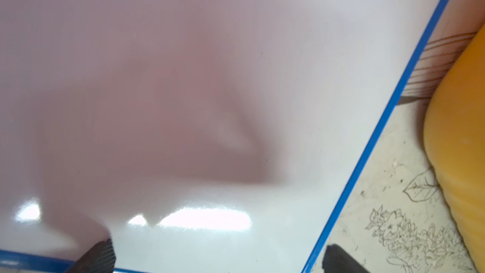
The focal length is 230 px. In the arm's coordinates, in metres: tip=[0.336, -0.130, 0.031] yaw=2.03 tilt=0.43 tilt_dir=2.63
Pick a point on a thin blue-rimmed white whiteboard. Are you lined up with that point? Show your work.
Thin blue-rimmed white whiteboard: at (185, 65)
Where the gripper would land: (204, 226)
Offset right in the picture ≈ -0.007 m
Offset up in the picture ≈ 0.072 m
Picture right, in the arm's axes = (cos(yaw), sin(yaw)) = (cos(2.03), sin(2.03)) = (-0.443, 0.896)
Picture up, in the arm's axes = (-sin(yaw), cos(yaw)) = (-0.896, -0.443)
Move = offset right × picture right + offset up × picture up = -0.007 × (-0.443, 0.896) + 0.072 × (-0.896, -0.443) = (-0.061, -0.038) m
Goal = tip + move = (0.336, -0.130) + (-0.061, -0.038) = (0.275, -0.168) m
Length of the move = √((-0.061)² + (-0.038)²) = 0.072 m
Lined up (within 0.02 m)? 0.072 ≥ 0.02, so no
